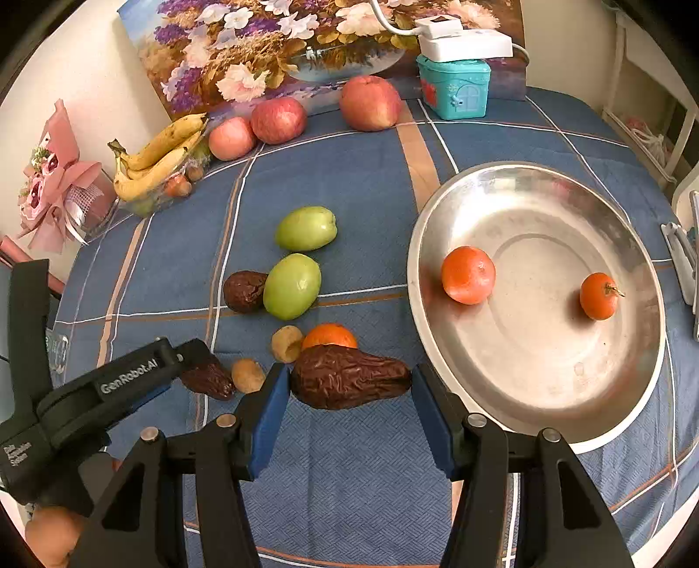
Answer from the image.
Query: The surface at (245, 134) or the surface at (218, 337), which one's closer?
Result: surface at (218, 337)
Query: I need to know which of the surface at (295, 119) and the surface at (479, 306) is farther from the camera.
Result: surface at (295, 119)
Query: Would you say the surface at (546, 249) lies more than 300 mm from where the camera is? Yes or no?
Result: No.
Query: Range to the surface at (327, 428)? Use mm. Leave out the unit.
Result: 166
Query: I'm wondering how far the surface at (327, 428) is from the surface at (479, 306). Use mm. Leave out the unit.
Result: 136
